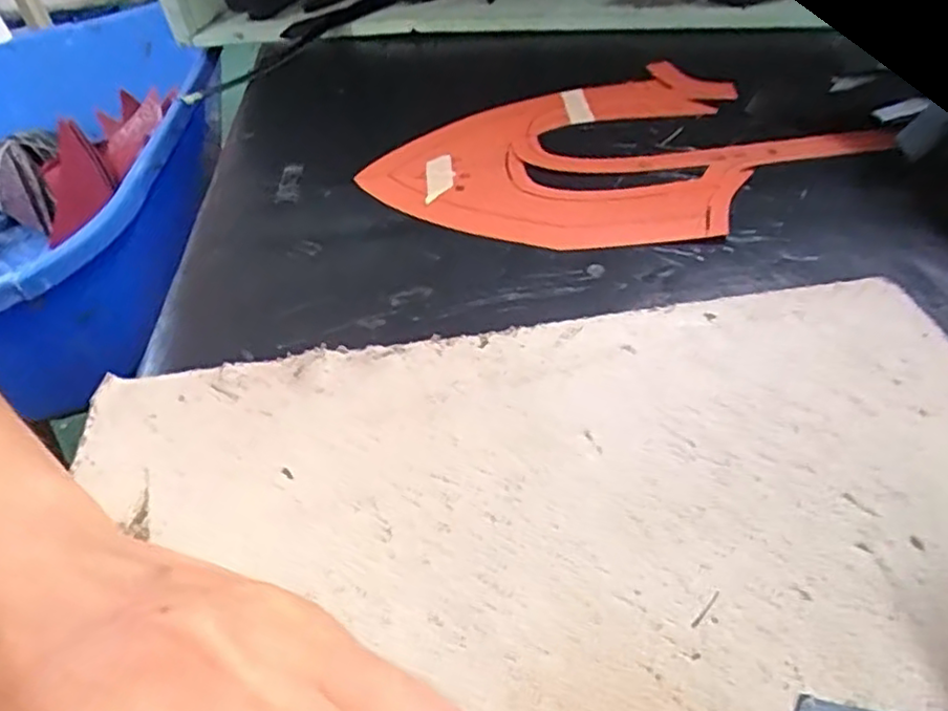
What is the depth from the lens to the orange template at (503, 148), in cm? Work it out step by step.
Opposite edges: (362, 189), (890, 130)
Physical size across the view: about 30.8 cm
Size in the image = sqrt((890 - 362)^2 + (189 - 130)^2) = 531 px
Focal length: about 690 px
Distance = focal length * physical size / size in the image = 690 * 30.8 / 531 = 40.0 cm
